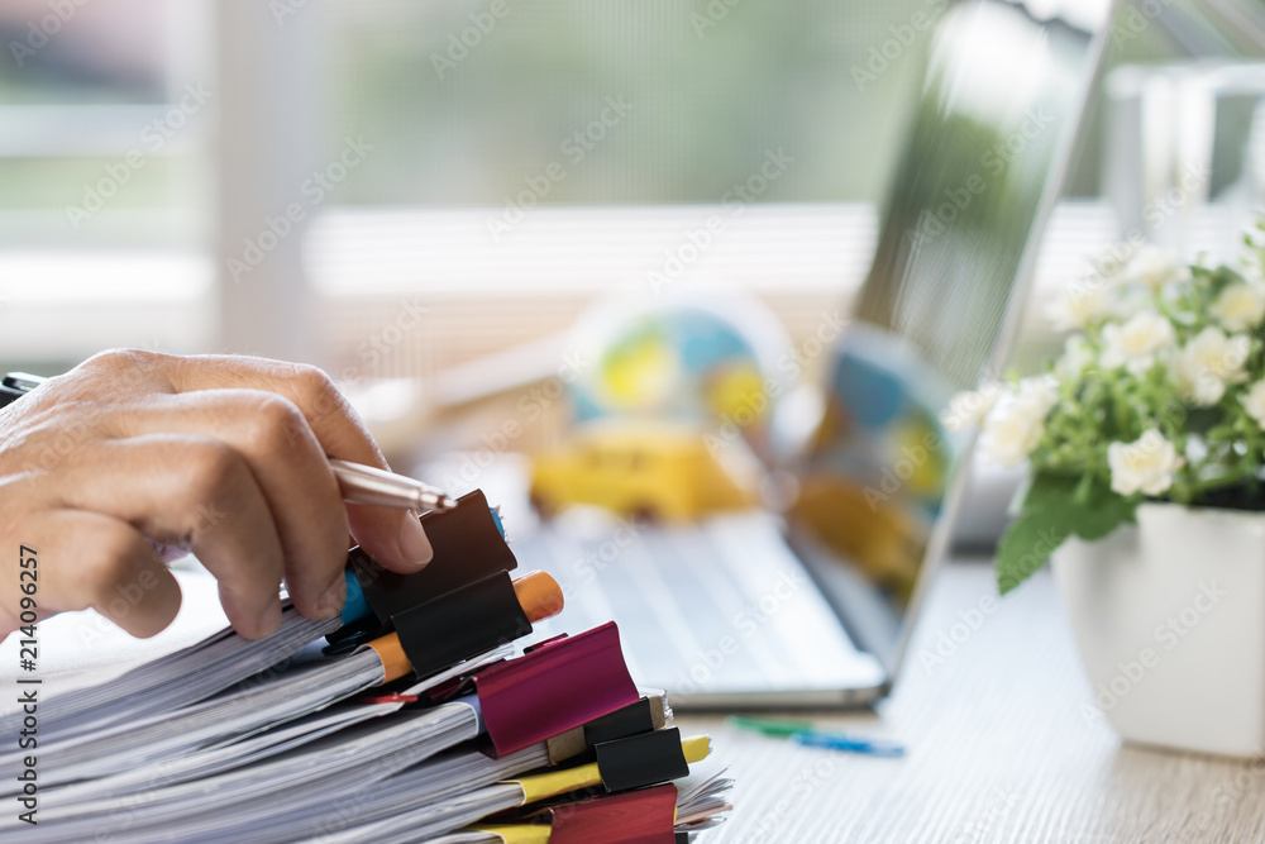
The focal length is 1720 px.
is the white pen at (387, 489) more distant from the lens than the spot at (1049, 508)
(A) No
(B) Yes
A

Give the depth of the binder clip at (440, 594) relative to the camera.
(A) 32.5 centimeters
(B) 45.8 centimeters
B

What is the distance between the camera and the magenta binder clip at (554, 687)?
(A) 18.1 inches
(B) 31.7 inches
A

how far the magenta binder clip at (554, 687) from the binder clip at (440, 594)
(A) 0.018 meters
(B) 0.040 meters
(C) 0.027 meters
B

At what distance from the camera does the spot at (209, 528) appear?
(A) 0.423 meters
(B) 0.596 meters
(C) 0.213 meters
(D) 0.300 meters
A

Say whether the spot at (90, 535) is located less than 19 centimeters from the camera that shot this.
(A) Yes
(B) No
B

